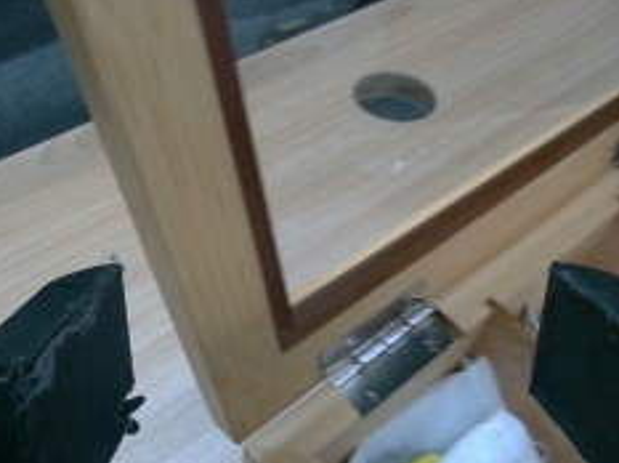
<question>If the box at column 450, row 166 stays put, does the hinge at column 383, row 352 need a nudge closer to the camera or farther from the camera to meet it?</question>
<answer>Farther</answer>
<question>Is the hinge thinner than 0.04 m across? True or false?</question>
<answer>True</answer>
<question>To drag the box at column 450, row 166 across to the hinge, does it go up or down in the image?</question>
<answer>Down</answer>
